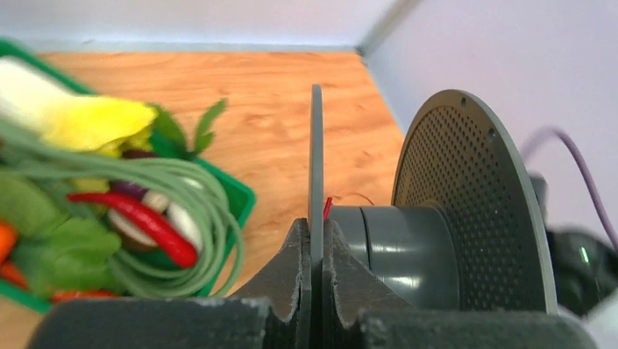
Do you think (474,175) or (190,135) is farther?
(190,135)

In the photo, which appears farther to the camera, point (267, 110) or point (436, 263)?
point (267, 110)

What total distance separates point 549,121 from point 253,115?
553mm

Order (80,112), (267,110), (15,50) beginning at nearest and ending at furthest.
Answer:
(80,112) < (15,50) < (267,110)

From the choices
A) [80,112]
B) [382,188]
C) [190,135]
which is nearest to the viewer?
[80,112]

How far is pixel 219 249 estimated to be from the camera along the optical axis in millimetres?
455

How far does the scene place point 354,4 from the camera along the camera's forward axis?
81.3cm

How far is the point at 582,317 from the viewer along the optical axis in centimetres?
35.5

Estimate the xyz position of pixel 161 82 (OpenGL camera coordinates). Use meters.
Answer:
(-0.238, 0.149, -0.622)

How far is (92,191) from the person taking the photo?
1.465ft

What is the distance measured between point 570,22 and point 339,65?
1.480 ft

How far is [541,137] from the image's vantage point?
0.715m

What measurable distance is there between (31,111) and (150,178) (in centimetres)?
15.2

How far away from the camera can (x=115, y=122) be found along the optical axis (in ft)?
1.414

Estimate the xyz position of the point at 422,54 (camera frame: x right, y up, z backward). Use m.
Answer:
(0.264, 0.278, -0.871)

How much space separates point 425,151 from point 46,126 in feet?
1.395

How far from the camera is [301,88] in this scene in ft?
2.565

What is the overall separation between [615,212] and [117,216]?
0.789 meters

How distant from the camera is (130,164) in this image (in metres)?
0.434

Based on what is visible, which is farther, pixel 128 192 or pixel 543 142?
pixel 543 142

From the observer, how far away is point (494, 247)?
0.433ft

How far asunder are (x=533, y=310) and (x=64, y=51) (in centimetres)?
66.9

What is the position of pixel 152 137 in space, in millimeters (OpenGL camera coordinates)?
(-205, 48, -501)
